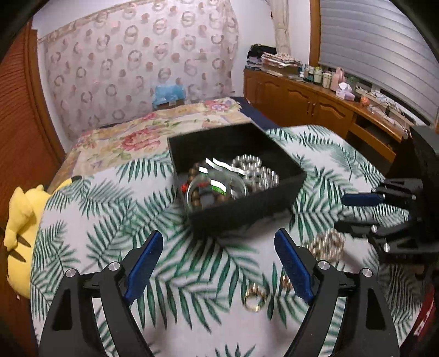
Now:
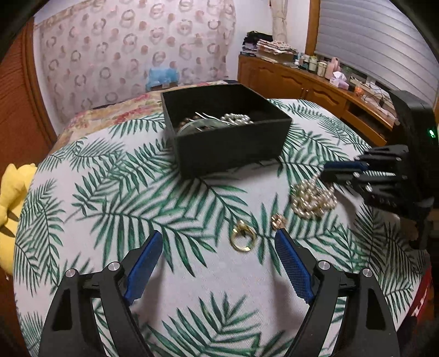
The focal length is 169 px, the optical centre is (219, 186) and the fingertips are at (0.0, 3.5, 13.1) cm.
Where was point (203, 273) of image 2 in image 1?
[219, 329]
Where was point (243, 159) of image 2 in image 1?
[255, 214]
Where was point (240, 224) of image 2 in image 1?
[252, 288]
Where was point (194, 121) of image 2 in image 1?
[203, 172]
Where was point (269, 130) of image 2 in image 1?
[283, 188]
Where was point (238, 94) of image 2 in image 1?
[248, 136]
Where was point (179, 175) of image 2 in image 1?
[192, 234]
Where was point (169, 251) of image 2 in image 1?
[188, 311]
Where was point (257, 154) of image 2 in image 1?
[270, 207]
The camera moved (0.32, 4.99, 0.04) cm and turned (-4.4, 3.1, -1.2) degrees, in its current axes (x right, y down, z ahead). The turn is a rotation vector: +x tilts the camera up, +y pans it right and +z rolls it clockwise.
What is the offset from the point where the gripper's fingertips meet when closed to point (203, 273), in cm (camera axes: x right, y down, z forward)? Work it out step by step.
In image 1: (219, 329)
Lens distortion: too large to triangulate
Estimated depth ≈ 11.7 cm
Right of the camera ≈ -1.2 cm
Down from the camera ≈ 6.6 cm
From the fingertips = (right, down, depth) - fingertips = (-1.2, 6.6, 11.7) - (0.0, 3.5, 13.1) = (-1.2, 3.1, -1.4) cm
Would closing now pinch that exact spot? no
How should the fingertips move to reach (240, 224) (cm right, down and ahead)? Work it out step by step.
In image 1: (252, 288)
Lens distortion: too large to triangulate
Estimated depth ≈ 14.5 cm
Right of the camera = (x - centre x) × depth / focal length = (240 - 219) × 14.5 / 169 = 1.8 cm
Down from the camera = (y - centre y) × depth / focal length = (224 - 186) × 14.5 / 169 = 3.3 cm
From the fingertips = (right, down, depth) - fingertips = (1.8, 3.3, 14.5) - (0.0, 3.5, 13.1) = (1.8, -0.2, 1.4) cm
Would closing now pinch that exact spot? maybe
